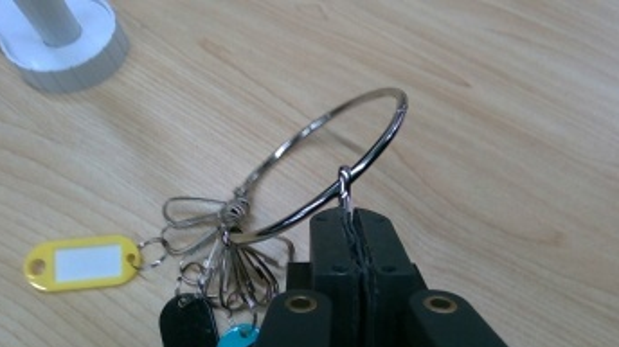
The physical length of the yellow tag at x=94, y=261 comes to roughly 4.9 cm.
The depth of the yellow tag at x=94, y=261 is 16.8 cm.
